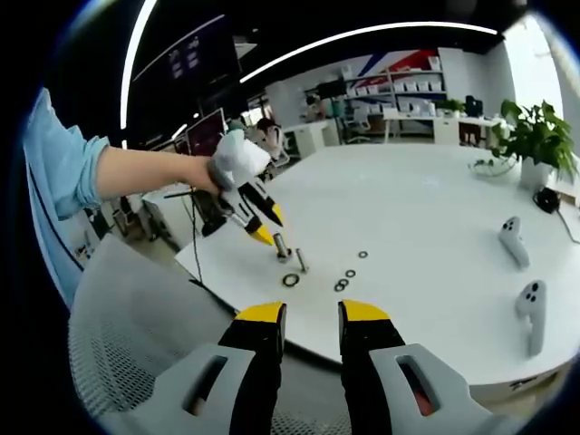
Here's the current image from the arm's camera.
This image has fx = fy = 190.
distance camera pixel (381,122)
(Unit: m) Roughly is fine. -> Somewhere near 4.13 m.
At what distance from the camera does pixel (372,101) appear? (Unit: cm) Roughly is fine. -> I'd estimate 424 cm.
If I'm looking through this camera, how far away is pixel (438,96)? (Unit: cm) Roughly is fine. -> Depth: 306 cm.
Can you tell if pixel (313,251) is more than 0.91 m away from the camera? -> no
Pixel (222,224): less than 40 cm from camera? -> no
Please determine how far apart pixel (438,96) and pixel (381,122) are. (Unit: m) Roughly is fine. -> Somewhere around 1.73 m.
